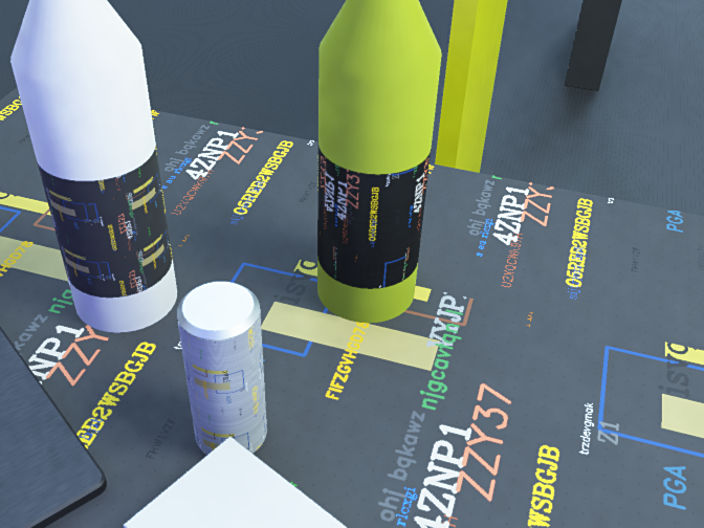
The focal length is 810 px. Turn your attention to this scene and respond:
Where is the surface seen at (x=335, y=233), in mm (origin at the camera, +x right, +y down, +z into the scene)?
(-13, -25, 649)

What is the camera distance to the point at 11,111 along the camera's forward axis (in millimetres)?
946

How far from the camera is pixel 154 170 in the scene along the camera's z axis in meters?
0.62

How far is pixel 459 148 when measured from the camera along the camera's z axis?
5.696ft

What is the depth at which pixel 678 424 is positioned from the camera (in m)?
0.63

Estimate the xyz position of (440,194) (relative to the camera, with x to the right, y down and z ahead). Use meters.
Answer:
(0.093, -0.073, 0.848)

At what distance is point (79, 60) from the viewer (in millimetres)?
529

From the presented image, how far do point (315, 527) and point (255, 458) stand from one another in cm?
6.5

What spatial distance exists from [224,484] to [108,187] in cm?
23.0

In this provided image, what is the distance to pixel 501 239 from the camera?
0.79 metres

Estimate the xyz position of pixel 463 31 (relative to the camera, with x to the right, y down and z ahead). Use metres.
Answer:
(0.212, -0.442, 1.543)

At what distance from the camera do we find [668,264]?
2.538 ft

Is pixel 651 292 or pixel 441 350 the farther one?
pixel 651 292

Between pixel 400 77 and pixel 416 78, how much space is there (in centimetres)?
1.3

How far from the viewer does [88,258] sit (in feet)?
2.06

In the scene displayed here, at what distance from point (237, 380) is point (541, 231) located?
397 mm

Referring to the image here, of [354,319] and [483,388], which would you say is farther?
[354,319]

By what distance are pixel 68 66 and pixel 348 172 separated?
207mm

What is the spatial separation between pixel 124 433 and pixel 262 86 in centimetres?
240.8

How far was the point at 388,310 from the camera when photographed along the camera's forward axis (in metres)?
0.70
